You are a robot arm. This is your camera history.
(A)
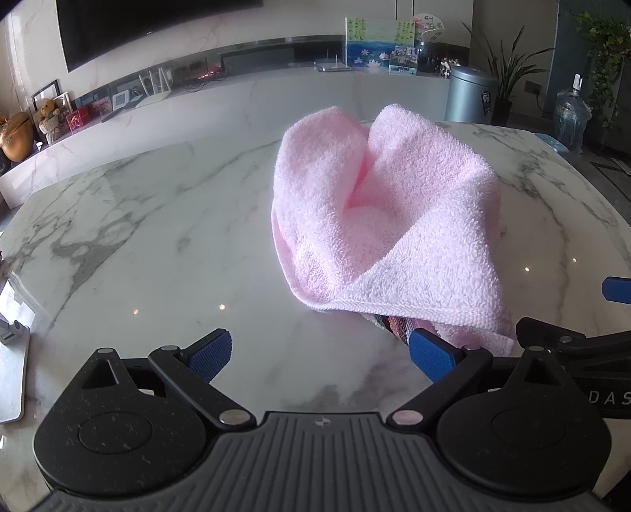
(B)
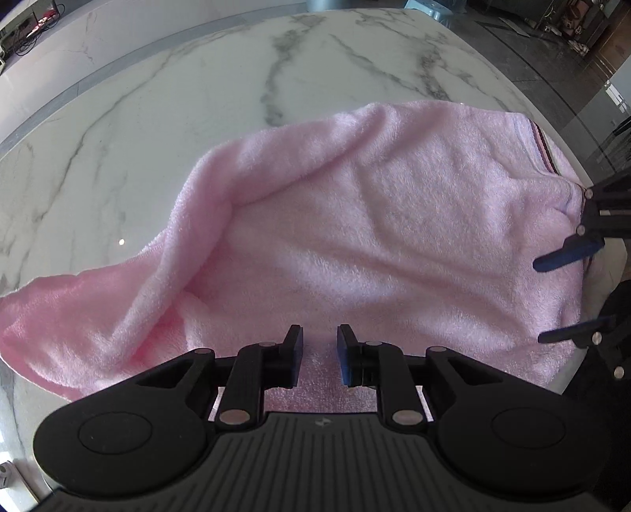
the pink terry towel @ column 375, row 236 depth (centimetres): 19.2
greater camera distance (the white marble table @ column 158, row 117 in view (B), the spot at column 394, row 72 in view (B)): spot at column 394, row 72 in view (B)
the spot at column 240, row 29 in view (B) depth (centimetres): 28.9
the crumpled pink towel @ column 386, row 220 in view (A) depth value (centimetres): 21.8
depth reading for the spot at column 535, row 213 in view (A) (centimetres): 27.5
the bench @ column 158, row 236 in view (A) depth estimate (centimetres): 26.9
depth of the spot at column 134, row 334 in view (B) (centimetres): 12.8
